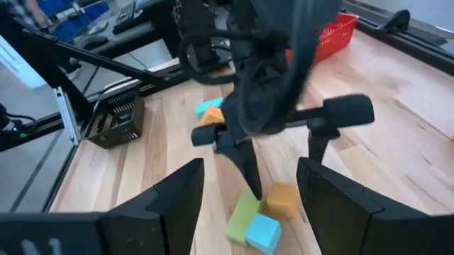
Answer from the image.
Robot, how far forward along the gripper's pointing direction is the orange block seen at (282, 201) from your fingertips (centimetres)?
12.5 centimetres
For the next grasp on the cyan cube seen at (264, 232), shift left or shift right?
right
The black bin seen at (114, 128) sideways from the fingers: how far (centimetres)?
left 24.4 centimetres
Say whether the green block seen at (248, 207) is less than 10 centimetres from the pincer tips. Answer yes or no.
no
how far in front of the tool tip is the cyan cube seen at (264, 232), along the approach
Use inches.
3.8 inches
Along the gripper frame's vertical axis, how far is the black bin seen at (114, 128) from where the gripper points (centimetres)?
down 10.6 centimetres
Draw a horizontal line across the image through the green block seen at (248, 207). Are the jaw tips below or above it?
above
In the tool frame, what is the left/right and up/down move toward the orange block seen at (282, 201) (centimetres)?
right 5.0 centimetres / down 11.7 centimetres
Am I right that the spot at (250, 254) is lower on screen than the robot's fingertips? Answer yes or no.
yes
